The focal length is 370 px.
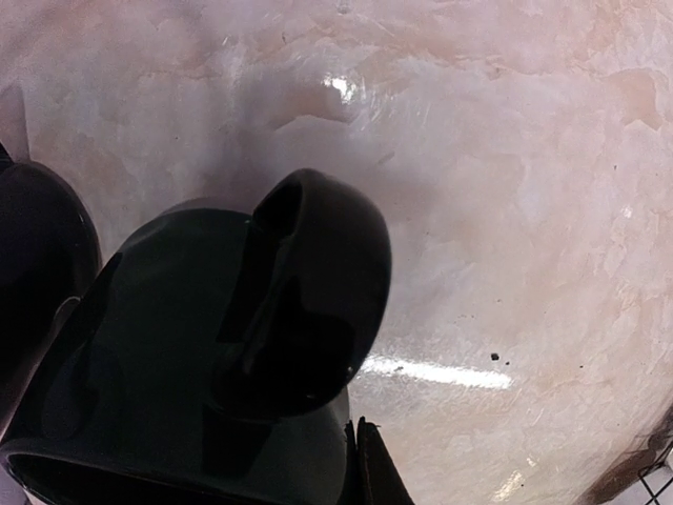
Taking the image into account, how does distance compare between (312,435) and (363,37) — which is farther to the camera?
(363,37)

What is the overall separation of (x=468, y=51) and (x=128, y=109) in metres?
0.125

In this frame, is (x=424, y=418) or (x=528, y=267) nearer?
(x=528, y=267)

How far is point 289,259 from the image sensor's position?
61 millimetres

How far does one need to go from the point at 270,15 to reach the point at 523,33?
0.303 feet

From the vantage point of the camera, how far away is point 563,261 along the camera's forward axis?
0.147 metres

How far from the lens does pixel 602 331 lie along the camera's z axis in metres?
0.165

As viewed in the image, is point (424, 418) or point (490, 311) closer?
point (490, 311)

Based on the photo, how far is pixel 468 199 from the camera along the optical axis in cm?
13.4

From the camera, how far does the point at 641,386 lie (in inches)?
7.45

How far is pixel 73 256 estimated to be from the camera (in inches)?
4.56

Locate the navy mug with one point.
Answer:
(37, 264)

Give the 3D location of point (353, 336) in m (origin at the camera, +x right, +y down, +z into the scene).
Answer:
(0.003, 0.014, 0.061)

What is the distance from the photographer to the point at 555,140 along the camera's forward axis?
12.7cm

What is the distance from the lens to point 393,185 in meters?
0.131

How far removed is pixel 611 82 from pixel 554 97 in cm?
3.4

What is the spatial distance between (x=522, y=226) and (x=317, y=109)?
93 mm

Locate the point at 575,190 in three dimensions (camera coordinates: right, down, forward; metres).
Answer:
(0.101, -0.027, 0.135)
